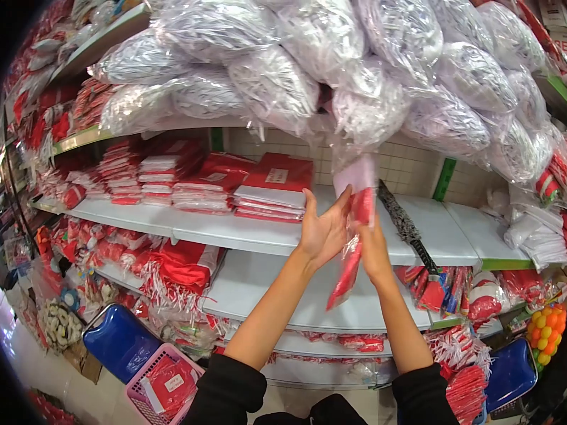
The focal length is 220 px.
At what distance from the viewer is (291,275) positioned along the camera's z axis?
0.333m

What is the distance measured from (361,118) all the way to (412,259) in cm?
40.1

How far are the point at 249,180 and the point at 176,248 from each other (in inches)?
15.43

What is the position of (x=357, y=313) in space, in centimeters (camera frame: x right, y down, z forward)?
(26.0, 36.7, 69.8)

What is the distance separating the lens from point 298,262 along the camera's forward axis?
1.100ft

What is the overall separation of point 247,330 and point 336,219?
0.227 meters

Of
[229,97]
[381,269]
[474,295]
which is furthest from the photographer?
[474,295]

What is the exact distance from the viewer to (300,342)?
927 millimetres

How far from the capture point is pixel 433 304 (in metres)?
0.624

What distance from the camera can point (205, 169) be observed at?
2.392 feet

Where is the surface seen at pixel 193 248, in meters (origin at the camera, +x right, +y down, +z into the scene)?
(-0.345, 0.132, 0.769)

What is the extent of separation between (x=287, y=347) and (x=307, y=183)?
0.845 metres

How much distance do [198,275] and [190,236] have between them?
237 millimetres

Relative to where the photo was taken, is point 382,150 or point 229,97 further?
point 382,150

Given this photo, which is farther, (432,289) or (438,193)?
(438,193)

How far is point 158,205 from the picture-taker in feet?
2.059

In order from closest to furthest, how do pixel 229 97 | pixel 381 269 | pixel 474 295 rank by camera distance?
pixel 229 97, pixel 381 269, pixel 474 295

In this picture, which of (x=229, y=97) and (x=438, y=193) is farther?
(x=438, y=193)

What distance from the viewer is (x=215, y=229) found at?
53.2 centimetres

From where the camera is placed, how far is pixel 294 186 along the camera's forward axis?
59.3cm

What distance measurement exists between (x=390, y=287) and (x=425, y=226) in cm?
41.0

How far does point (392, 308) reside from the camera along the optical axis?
0.293m

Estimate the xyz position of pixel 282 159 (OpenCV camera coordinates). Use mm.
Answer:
(-5, -179, 727)
